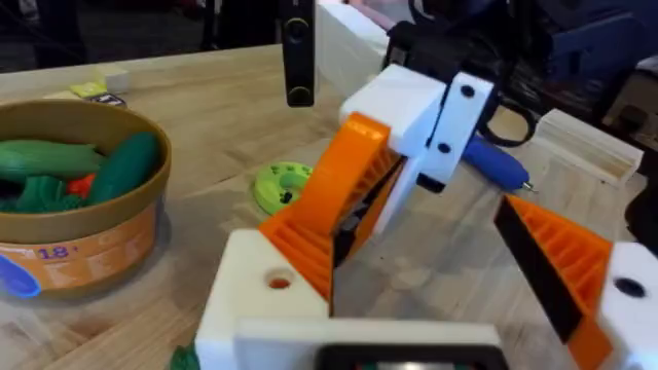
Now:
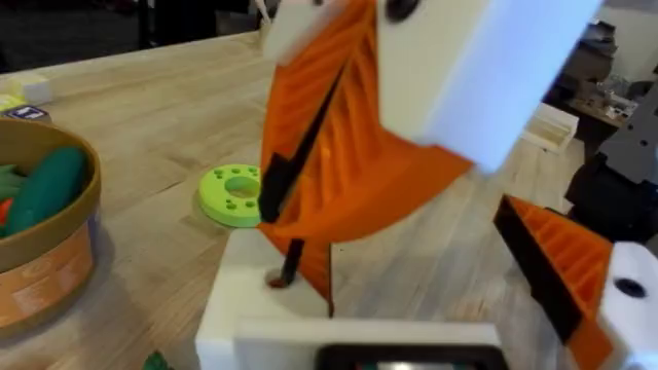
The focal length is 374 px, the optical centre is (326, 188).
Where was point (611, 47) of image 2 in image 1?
out of view
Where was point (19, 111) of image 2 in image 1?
[101, 98]
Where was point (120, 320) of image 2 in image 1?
[172, 296]
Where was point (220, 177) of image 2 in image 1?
[276, 172]
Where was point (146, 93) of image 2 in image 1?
[210, 91]
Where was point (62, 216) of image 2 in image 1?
[137, 193]
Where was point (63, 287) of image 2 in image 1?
[127, 258]
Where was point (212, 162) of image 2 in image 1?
[265, 160]
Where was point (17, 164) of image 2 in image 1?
[98, 145]
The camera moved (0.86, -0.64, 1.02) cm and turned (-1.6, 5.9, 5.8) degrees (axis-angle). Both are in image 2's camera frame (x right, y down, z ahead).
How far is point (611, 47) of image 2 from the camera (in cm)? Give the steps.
Same point in image 1: out of view, so can't triangulate
Depth by eye ≈ 165.1 cm
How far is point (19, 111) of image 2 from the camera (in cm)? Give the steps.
Same point in image 1: (101, 98)
Lens distortion: small
Without the rotation = (101, 98) rotated by (1.6, -5.9, -5.8) degrees = (34, 107)
Disparity in x = 34 - 19 = 15 px
Pixels from centre = 34 - 326 = -292 px
Depth = (focal length · move right - pixels from centre · move ahead) / disparity = (374 · 0.86 - (-292) · 1.02) / 15 = (321.64 - (-297.84)) / 15 = 619.48 / 15 = 41.3 cm
